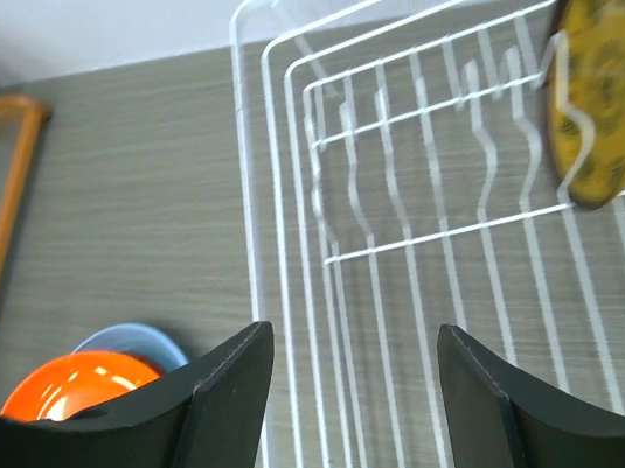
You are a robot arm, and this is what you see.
The light blue plate at x=134, y=339 — depth? (Unit: centimetres)
Answer: 44.0 centimetres
how far do the fingers have to go forward to get to the orange plate at x=75, y=382
(Unit: centimetres)
Answer: 12.0 centimetres
Must the end effector translate rightward to align with the light blue plate at x=134, y=339?
Answer: No
